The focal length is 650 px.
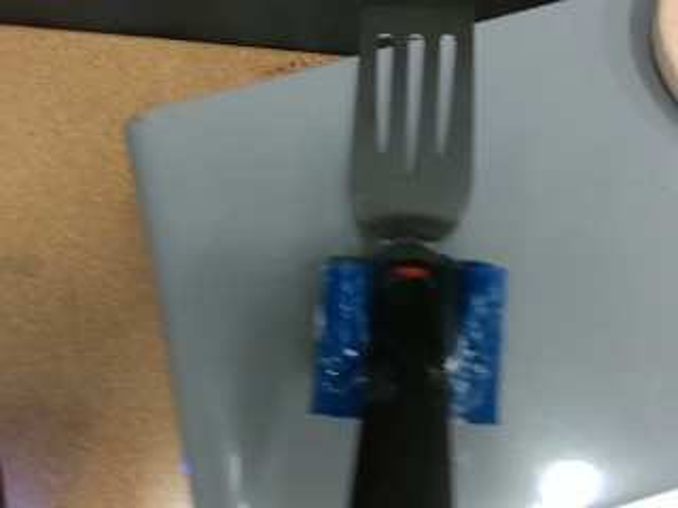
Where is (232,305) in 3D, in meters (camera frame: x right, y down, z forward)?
(-0.040, 0.018, 0.218)

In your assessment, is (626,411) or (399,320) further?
(626,411)

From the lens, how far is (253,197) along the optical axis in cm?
22.7

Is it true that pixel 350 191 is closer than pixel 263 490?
No

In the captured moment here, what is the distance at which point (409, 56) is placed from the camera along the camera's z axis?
0.239 m

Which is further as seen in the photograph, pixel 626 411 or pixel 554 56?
pixel 554 56

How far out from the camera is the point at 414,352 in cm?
16.3

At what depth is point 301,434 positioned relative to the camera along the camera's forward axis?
20.7cm

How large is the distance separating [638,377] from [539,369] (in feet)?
0.104

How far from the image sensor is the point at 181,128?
0.235 meters

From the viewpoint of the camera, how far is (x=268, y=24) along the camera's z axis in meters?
0.497

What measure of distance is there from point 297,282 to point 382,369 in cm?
6.6

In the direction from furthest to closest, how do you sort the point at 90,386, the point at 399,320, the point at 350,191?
the point at 90,386 → the point at 350,191 → the point at 399,320

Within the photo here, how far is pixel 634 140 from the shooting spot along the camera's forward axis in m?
0.230

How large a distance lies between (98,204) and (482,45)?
347 mm

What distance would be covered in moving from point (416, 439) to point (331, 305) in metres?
0.040

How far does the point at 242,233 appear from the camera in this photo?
224 millimetres

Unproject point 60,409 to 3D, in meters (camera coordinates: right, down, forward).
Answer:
(-0.199, 0.108, 0.450)

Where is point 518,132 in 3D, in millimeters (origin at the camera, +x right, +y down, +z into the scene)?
(60, -43, 232)

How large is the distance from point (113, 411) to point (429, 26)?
0.343 meters

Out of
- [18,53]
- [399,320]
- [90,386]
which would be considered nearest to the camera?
[399,320]

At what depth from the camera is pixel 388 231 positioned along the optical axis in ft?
0.706

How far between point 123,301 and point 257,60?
215mm
